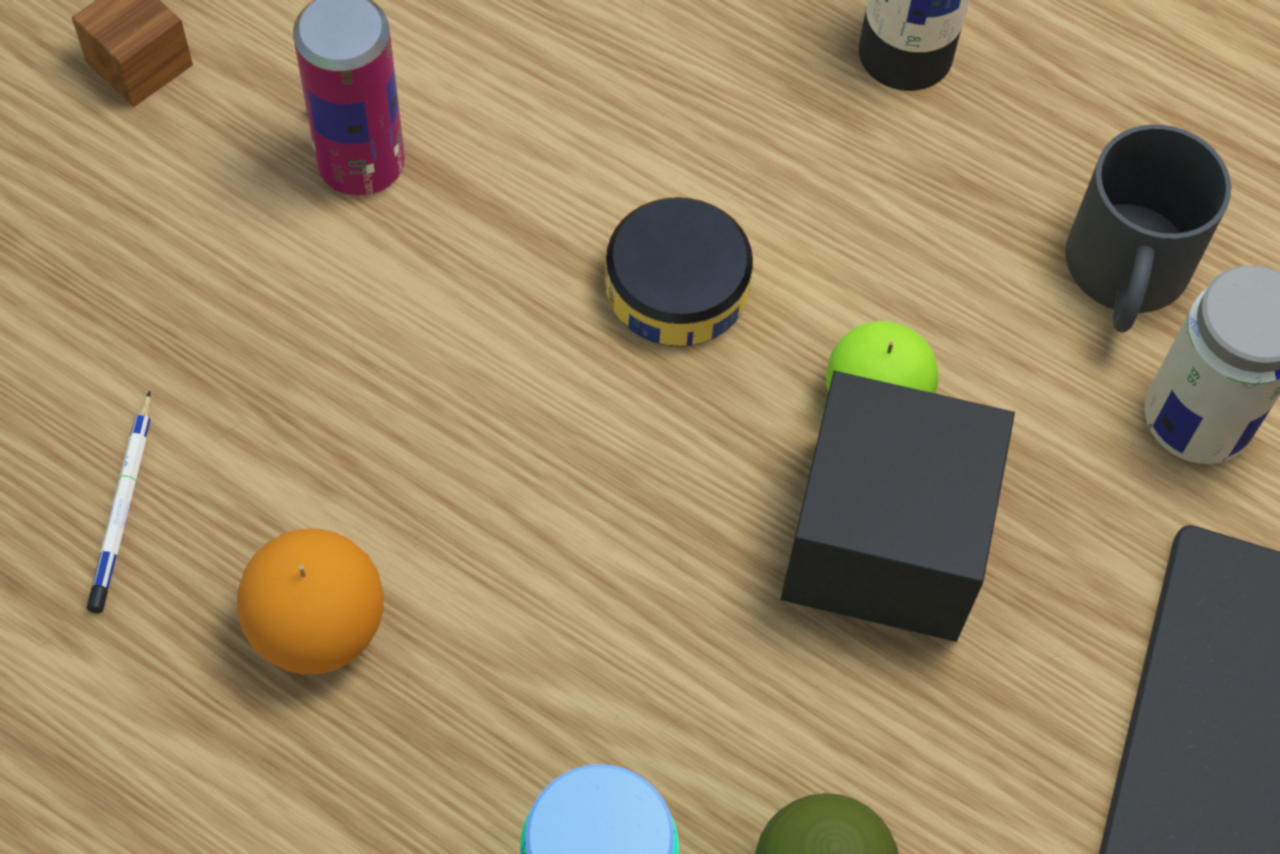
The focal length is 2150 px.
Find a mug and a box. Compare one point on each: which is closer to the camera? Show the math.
Mug: pixel (1154, 198), depth ~ 128.3 cm
Box: pixel (899, 506), depth ~ 111.0 cm
Comparison: 111.0 < 128.3
Closer to the camera: box
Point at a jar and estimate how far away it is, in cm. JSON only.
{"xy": [1220, 369], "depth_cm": 113.0}
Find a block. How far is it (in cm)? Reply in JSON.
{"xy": [133, 45], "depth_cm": 127.4}
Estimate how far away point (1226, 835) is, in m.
1.112
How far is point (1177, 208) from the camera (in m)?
1.276
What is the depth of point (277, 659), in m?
1.108
